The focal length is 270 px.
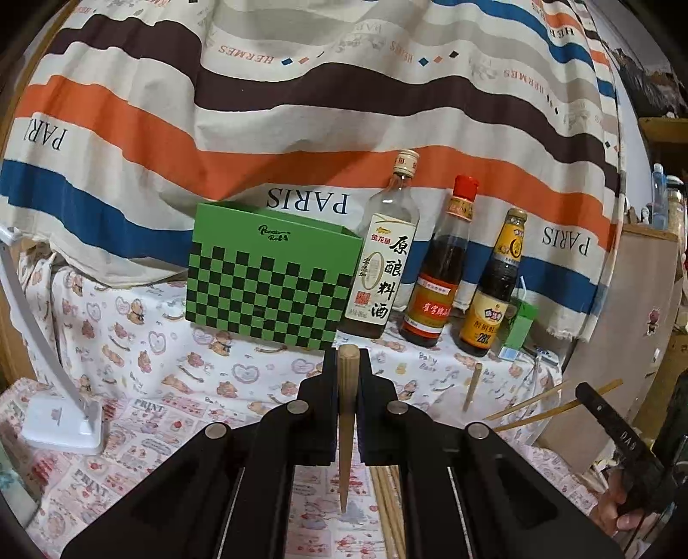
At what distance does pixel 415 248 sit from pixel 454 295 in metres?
0.09

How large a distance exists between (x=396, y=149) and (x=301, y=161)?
14.9 centimetres

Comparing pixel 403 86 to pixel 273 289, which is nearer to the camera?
pixel 273 289

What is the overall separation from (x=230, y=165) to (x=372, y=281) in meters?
0.23

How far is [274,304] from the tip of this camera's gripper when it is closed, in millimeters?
155

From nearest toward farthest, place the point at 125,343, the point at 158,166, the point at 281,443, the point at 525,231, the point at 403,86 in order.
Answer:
the point at 281,443, the point at 158,166, the point at 125,343, the point at 403,86, the point at 525,231

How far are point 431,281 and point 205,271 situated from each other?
284mm

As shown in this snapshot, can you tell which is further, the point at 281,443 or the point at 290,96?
the point at 290,96

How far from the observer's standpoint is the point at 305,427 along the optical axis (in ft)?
0.24

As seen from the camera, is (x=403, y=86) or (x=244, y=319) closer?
(x=244, y=319)

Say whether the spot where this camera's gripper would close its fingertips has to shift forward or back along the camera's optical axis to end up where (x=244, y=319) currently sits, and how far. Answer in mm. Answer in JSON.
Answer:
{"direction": "forward", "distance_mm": 138}

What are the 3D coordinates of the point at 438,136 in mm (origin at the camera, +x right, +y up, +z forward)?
(135, 212, 312)

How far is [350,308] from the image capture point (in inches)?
13.40

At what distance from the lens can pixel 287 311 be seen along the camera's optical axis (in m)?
0.27

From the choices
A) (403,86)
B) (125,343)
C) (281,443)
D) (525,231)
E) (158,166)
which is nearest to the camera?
(281,443)

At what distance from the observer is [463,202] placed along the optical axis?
0.33m

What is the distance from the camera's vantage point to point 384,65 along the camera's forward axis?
0.26 m

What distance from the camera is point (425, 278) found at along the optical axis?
1.172 ft

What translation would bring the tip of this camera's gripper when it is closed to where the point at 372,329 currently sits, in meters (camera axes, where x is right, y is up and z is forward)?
(0.041, -0.022, 0.222)

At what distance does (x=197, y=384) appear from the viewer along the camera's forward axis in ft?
1.00

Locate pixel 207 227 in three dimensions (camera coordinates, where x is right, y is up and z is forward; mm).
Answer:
(-134, 59, 233)

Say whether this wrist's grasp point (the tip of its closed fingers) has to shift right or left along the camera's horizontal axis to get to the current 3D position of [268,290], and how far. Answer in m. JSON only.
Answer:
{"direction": "left", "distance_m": 0.075}

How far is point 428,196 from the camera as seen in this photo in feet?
1.10

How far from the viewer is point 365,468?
28.7cm

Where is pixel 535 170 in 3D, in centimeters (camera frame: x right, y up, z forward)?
(32.7, 19.8, 32.6)

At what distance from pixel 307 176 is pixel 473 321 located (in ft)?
1.09

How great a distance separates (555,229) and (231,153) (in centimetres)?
55.2
